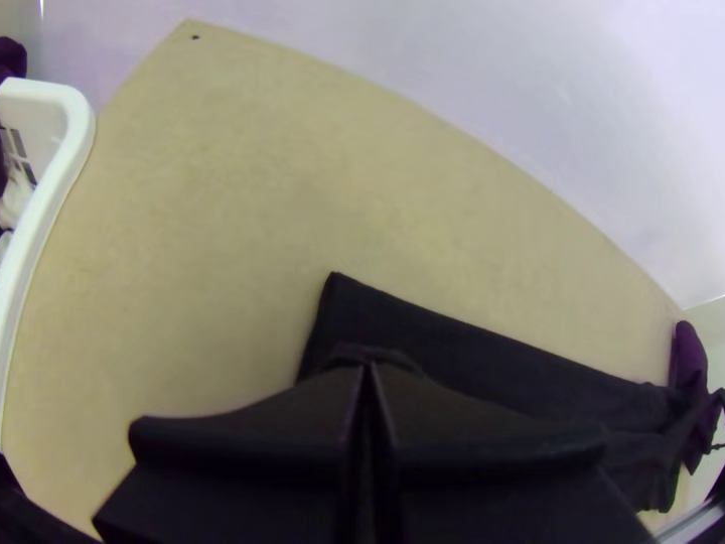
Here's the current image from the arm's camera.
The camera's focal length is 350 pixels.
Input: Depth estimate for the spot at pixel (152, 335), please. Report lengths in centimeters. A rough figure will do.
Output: 15 centimeters
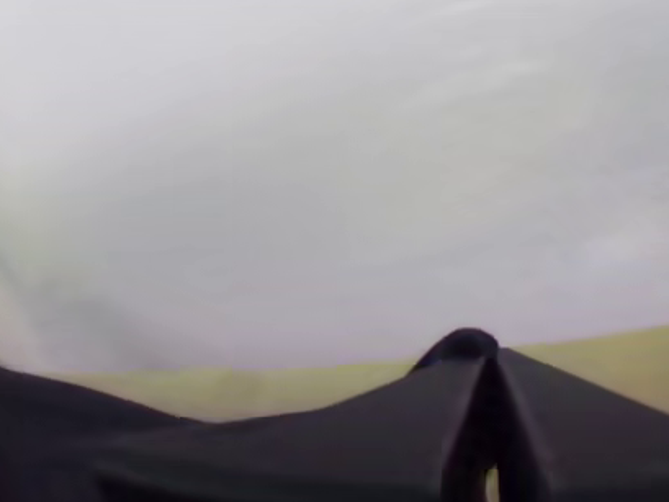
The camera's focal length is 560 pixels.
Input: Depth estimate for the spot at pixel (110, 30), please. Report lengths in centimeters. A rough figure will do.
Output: 38 centimeters
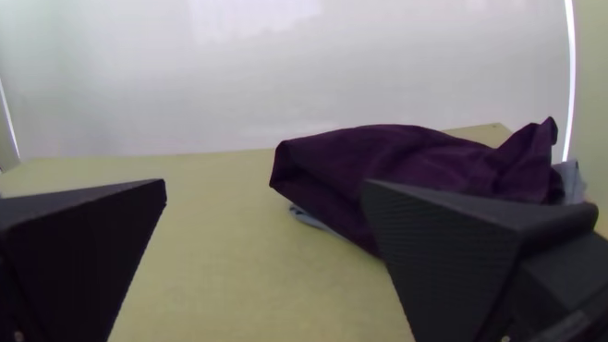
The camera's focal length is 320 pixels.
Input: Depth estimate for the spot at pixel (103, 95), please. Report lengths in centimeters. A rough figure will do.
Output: 73 centimeters
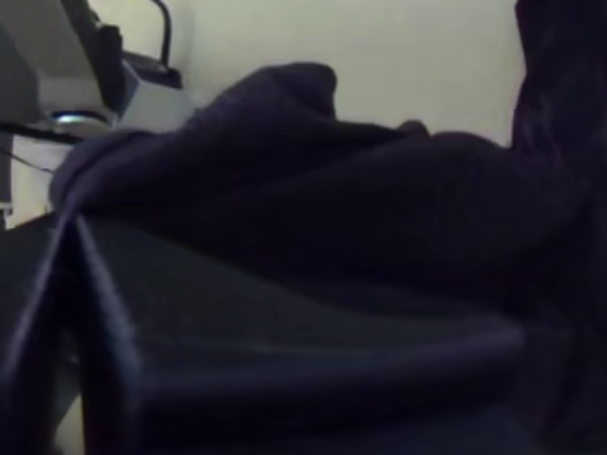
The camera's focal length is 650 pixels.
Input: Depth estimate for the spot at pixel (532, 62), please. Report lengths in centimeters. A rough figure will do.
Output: 33 centimeters
